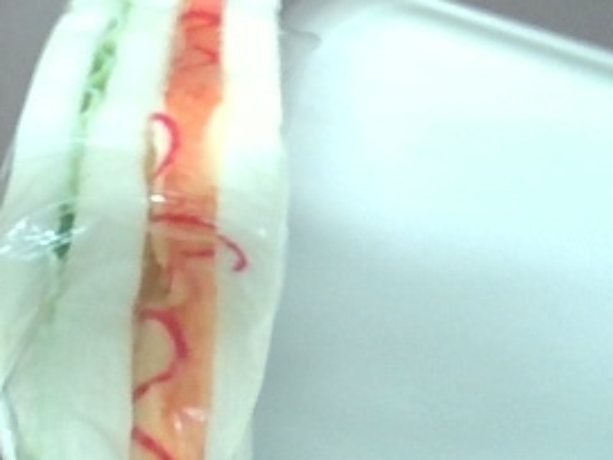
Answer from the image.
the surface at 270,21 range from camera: 161 mm
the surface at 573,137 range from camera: 312 mm
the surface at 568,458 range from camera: 336 mm
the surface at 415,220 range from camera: 311 mm
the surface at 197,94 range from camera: 148 mm
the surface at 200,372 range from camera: 129 mm
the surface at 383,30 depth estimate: 297 mm
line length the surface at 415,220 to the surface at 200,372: 191 mm
